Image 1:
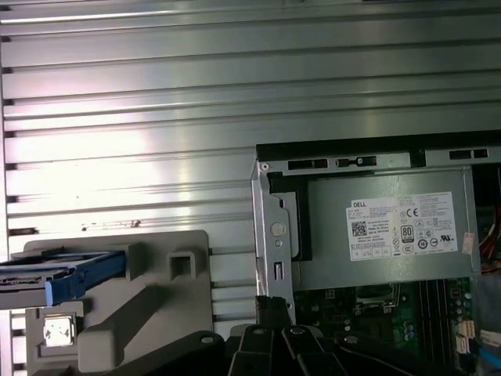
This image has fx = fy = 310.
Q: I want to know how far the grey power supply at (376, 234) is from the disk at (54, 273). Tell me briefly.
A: Approximately 23.3 cm.
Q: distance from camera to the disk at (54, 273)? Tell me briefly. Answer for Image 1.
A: Around 22.3 cm.
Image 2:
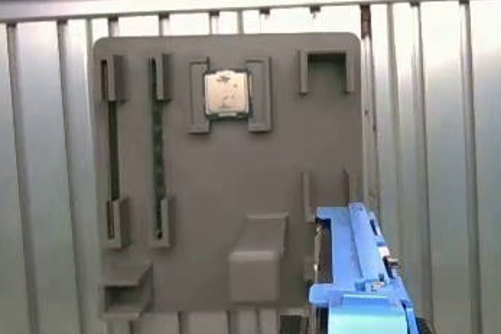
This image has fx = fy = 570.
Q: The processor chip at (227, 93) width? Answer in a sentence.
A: That'd be about 3.4 cm.
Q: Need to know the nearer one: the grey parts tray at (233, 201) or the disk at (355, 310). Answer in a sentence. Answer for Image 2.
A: The disk is in front.
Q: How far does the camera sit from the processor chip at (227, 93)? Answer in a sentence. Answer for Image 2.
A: I'd estimate 43.3 cm.
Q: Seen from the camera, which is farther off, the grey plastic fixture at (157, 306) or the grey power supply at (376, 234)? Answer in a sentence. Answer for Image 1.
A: The grey plastic fixture is more distant.
